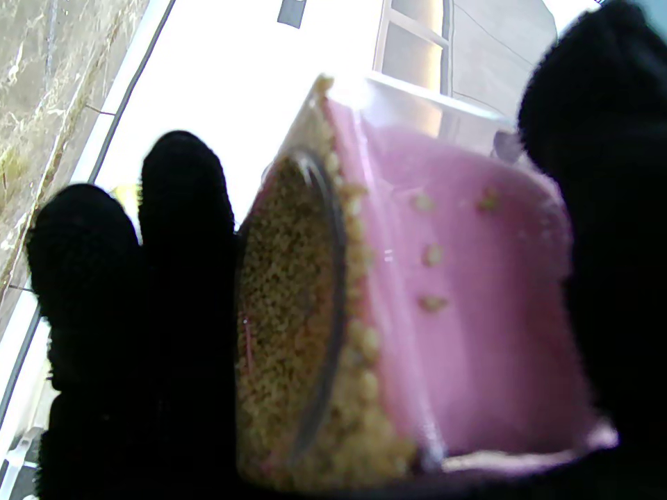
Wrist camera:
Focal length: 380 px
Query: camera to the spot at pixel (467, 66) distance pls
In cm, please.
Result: 69.9 cm
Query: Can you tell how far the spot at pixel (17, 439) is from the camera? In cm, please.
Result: 36.0 cm
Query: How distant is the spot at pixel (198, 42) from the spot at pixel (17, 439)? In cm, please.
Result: 53.8 cm
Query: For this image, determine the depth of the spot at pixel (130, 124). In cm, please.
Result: 48.7 cm
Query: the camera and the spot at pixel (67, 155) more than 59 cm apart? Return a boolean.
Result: false
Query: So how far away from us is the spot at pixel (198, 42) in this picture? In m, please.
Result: 0.542 m
